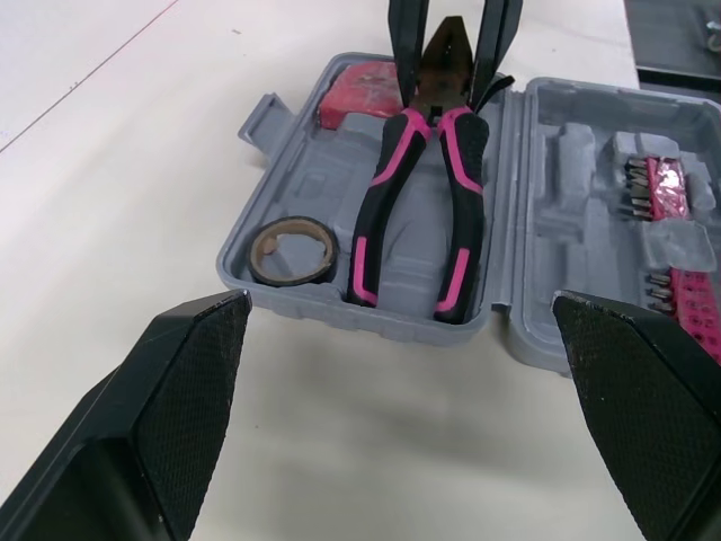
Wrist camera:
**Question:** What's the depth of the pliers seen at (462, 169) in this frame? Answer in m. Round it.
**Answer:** About 0.19 meters.

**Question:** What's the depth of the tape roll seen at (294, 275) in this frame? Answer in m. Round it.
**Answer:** About 0.20 meters.

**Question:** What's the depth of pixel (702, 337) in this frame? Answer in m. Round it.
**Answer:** About 0.17 meters.

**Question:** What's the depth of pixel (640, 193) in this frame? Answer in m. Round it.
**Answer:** About 0.23 meters.

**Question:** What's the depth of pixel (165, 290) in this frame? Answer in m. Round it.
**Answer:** About 0.21 meters.

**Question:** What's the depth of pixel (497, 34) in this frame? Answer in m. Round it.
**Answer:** About 0.19 meters.

